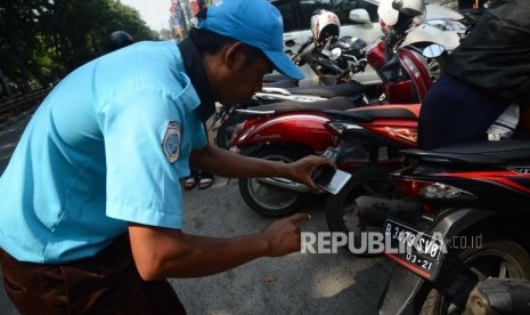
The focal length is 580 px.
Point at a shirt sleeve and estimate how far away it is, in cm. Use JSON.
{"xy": [143, 159], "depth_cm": 124.9}
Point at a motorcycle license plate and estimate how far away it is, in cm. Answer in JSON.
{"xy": [414, 249], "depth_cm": 170.0}
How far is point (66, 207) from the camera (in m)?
1.390
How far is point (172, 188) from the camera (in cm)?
127.4
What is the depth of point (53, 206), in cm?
138.3
